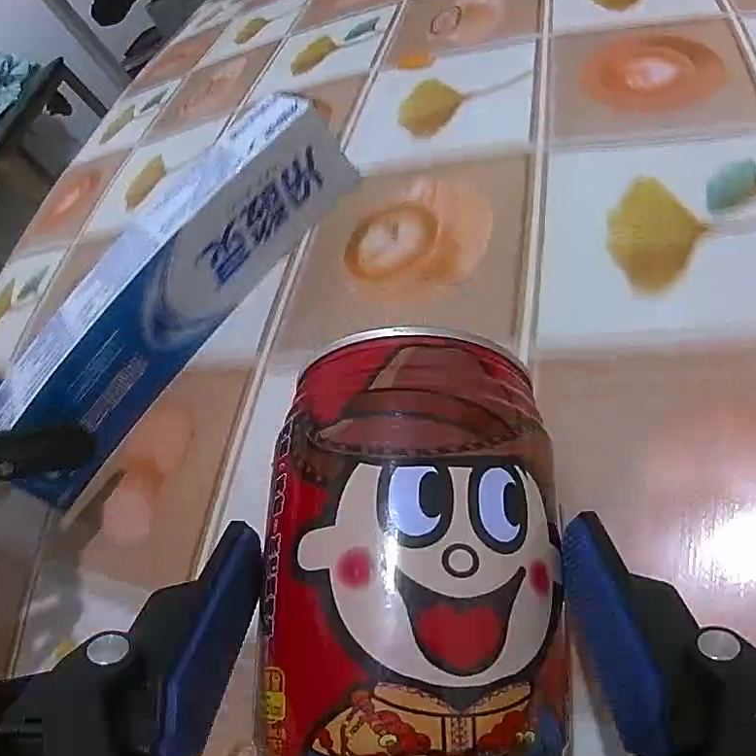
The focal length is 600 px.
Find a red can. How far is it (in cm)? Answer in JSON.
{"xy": [417, 660], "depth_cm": 9.0}
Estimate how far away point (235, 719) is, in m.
0.157
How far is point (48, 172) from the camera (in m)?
1.240
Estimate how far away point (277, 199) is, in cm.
23.9
